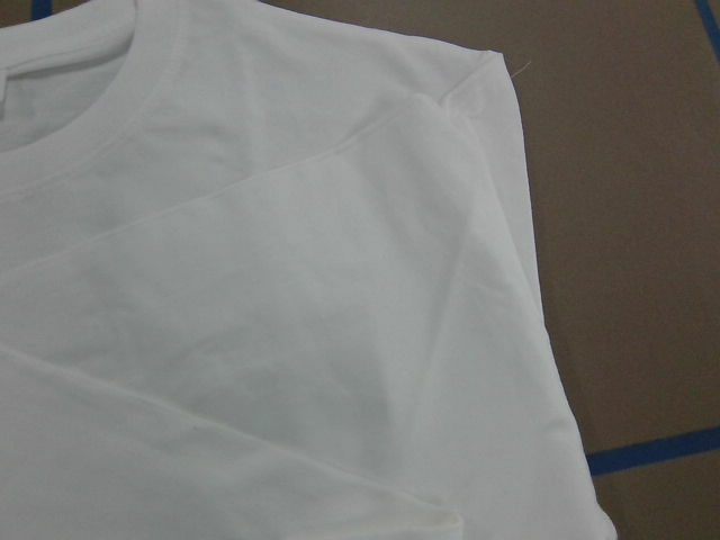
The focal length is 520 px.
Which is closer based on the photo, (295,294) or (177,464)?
(177,464)

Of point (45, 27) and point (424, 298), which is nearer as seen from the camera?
point (424, 298)

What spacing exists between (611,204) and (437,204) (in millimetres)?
99

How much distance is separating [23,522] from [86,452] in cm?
3.2

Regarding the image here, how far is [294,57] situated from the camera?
0.28 metres

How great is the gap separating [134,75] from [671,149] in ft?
0.98

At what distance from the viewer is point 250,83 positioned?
0.28 m

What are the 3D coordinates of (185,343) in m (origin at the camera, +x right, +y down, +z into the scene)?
(-0.078, 0.033, 0.229)

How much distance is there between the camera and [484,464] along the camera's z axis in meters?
0.23

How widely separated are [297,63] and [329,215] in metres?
0.09

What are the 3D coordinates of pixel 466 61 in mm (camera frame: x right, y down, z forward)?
(60, -118, 297)

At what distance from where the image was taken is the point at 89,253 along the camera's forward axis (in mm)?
237

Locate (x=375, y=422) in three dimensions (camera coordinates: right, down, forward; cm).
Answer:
(0.6, 6.7, 22.7)

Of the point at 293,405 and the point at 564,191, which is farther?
the point at 564,191

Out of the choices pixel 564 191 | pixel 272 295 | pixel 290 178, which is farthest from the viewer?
pixel 564 191

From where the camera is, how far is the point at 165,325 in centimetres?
23.0

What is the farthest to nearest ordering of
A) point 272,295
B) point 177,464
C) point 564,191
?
point 564,191 > point 272,295 > point 177,464

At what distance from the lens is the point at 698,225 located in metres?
0.29

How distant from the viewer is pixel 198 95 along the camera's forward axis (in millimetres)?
269

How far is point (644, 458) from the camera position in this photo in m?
0.24

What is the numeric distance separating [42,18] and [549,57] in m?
0.28

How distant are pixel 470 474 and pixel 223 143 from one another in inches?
7.68

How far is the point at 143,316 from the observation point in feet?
0.76
